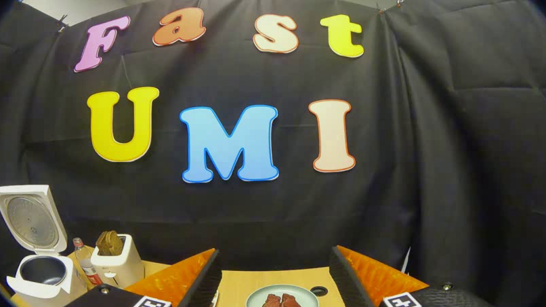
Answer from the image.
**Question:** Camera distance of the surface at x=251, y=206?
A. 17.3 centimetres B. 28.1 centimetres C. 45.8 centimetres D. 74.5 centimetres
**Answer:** D

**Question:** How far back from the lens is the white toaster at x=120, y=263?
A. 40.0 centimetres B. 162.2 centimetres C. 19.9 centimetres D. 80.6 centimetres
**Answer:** A

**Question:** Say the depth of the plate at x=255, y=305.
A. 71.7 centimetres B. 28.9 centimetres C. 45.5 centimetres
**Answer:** C

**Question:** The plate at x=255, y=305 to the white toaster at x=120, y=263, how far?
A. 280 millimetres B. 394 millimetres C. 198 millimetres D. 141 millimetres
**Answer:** B

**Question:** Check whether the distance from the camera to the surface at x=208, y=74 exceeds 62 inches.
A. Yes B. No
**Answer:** B

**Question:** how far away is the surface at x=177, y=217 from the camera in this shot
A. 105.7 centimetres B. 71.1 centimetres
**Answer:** B

